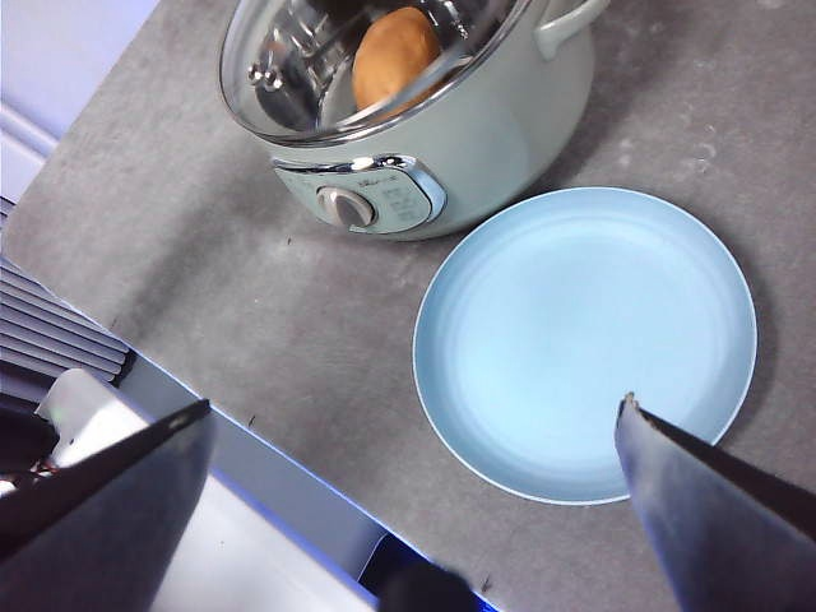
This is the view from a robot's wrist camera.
**Question:** Starting from the middle of the photo, should the arm slide right or left to avoid the handle?
**Answer:** left

**Question:** Suppose the image is rotated 180 degrees. Which of the knob or the handle would end up nearer the top edge?
**Answer:** the knob

**Question:** If depth keying removed only the more distant of the handle and the lid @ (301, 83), would the lid stay in the picture?
**Answer:** no

**Question:** To stack the lid on top of the handle, which way across the picture must the lid be moved, right or left?
**Answer:** right

**Question:** In the OpenGL convention, where the camera looks down the negative z axis, which object has the more negative z value, the lid or the handle?
**Answer:** the lid

**Question:** In OpenGL-style texture coordinates with v = 0 at the bottom of the image, which has the greater v, the handle or the knob?
**Answer:** the handle

